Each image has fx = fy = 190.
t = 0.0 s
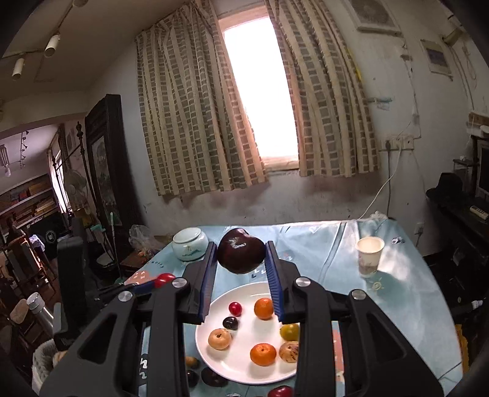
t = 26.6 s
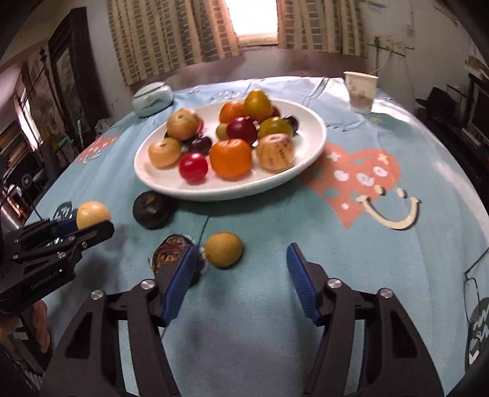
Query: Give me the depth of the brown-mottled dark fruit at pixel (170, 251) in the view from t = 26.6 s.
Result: Depth: 130 mm.
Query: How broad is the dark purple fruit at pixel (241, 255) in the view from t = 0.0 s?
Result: My estimate is 31 mm.
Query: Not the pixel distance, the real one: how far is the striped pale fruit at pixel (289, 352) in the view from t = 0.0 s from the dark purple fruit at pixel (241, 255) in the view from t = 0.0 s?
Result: About 252 mm.
